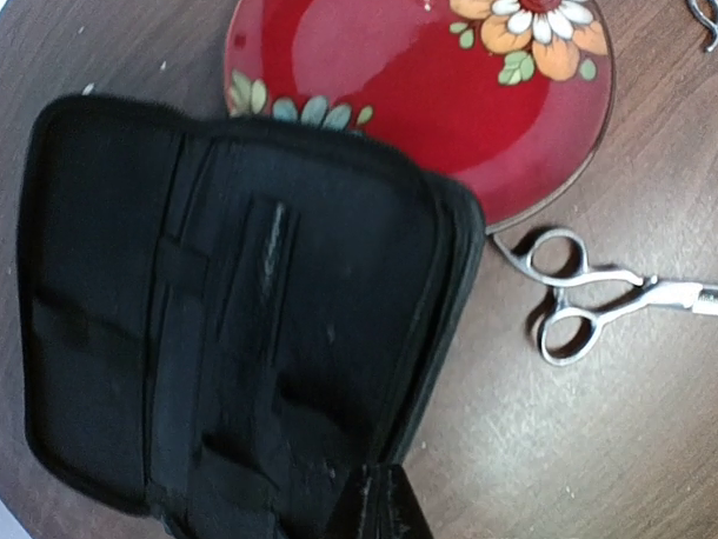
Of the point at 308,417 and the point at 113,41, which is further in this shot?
the point at 113,41

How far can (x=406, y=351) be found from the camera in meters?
0.11

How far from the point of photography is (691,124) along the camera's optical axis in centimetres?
13.4

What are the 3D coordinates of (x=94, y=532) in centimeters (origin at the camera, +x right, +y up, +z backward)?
(-19.7, -19.1, -20.2)

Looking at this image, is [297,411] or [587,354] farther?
[587,354]

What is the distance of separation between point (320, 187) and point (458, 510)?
0.16 m

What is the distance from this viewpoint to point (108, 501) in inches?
6.94

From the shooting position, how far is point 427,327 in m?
0.10

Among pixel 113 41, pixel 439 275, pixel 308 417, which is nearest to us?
pixel 439 275

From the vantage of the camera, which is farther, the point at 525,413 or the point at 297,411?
the point at 525,413

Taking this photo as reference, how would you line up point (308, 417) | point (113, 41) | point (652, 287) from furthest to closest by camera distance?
point (113, 41) > point (652, 287) > point (308, 417)

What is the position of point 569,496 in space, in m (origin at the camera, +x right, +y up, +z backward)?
(0.104, -0.113, -0.157)

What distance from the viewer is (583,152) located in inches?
4.93

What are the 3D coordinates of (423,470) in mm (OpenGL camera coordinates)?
(29, -92, -165)

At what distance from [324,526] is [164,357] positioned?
97mm

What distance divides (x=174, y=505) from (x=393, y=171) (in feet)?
0.66

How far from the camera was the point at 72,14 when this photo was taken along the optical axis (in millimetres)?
172

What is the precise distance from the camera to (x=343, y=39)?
146 mm

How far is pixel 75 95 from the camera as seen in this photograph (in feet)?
0.45

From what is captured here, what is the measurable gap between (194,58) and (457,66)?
123mm

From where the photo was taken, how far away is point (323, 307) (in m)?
0.12

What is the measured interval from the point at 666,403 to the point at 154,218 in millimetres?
252

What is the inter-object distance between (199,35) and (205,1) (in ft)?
0.07
